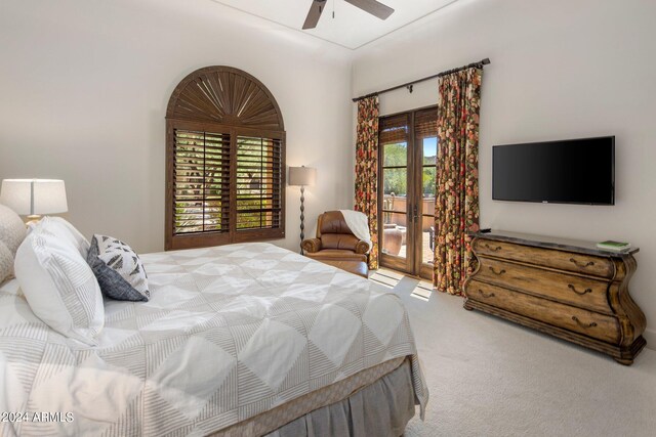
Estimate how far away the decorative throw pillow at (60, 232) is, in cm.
178.9
